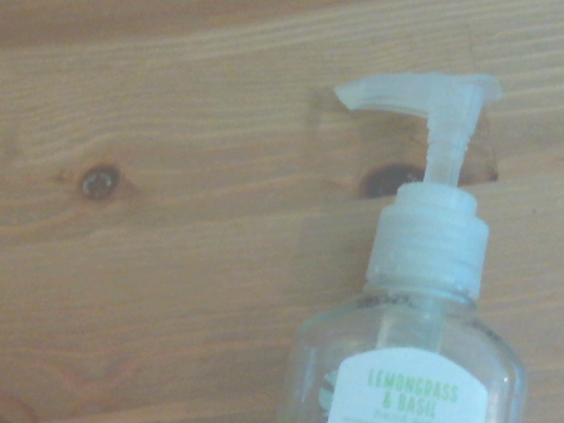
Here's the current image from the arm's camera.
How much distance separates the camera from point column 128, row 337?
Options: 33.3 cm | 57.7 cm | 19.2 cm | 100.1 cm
19.2 cm
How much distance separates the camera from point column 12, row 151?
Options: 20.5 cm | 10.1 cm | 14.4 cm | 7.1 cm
20.5 cm
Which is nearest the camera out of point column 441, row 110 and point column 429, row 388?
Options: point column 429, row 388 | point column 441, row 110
point column 429, row 388
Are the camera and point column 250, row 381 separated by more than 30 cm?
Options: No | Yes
No
